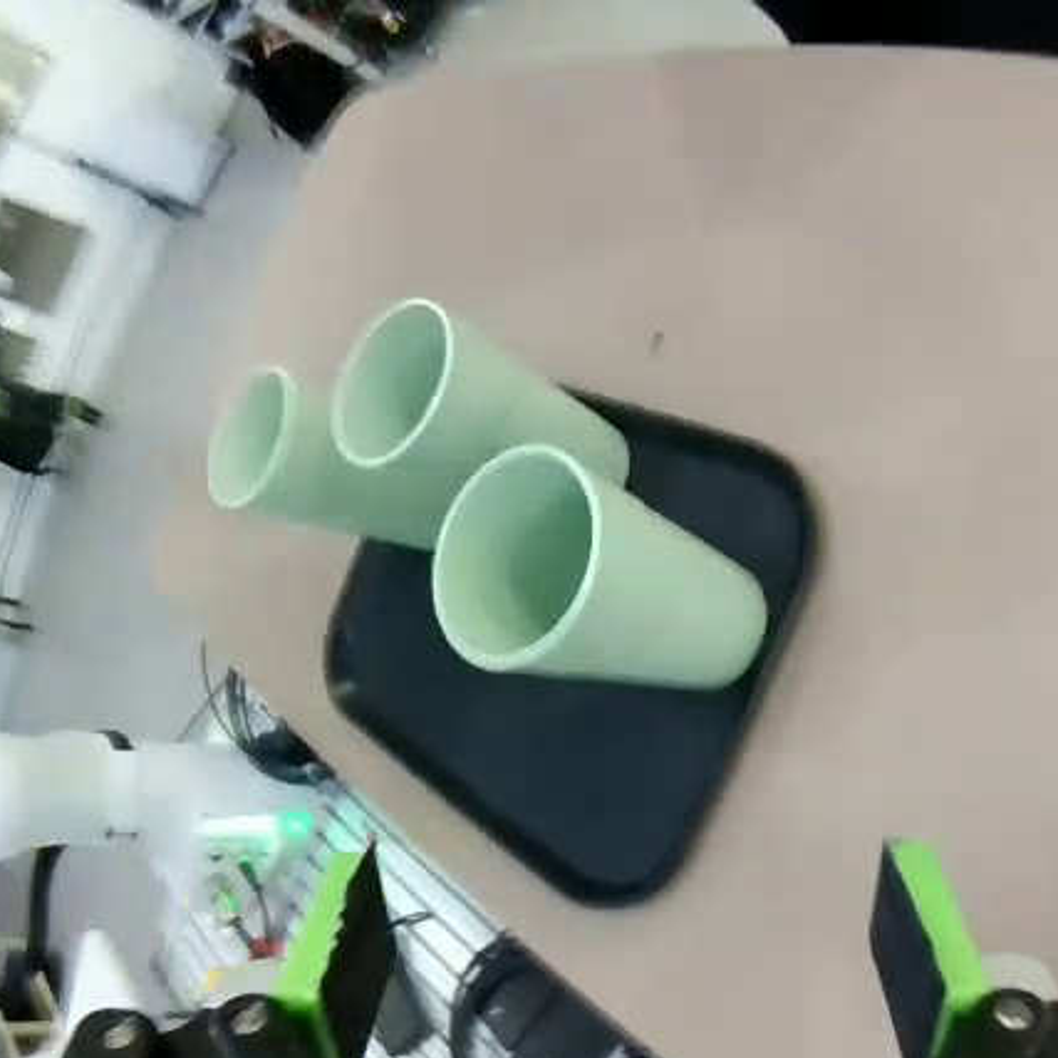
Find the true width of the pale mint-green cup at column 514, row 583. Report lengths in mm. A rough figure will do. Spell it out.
Seventy-nine millimetres.
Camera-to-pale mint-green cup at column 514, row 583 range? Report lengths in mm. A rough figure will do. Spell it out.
Four hundred three millimetres.
